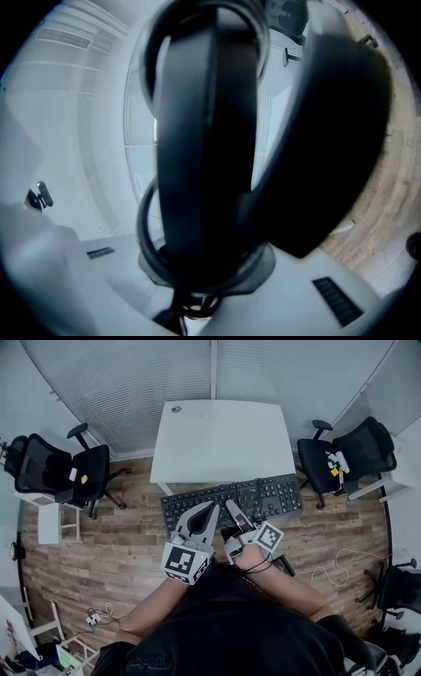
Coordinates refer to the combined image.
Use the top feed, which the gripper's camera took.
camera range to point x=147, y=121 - 86.0cm
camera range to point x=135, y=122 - 88.6cm
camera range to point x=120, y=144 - 99.1cm
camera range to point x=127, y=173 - 111.3cm
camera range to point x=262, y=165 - 80.6cm
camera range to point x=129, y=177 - 112.9cm
